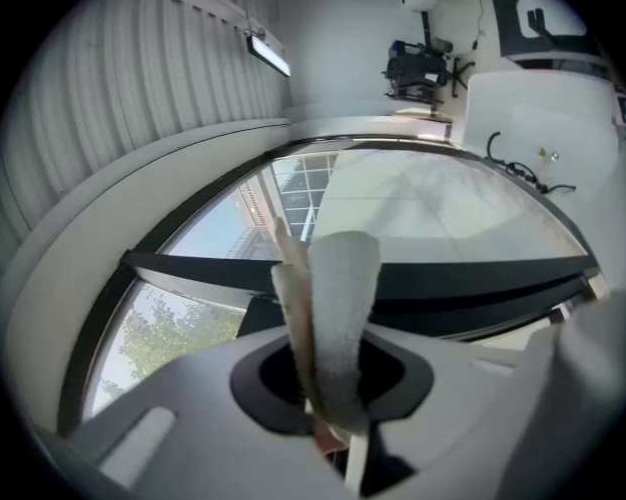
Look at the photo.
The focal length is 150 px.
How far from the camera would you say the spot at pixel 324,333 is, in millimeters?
74 millimeters.
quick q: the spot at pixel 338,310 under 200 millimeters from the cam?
Yes.
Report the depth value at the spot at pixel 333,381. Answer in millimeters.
70 millimeters.
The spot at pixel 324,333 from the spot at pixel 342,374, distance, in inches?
1.1 inches.
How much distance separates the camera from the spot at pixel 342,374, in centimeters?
6.9 centimeters.
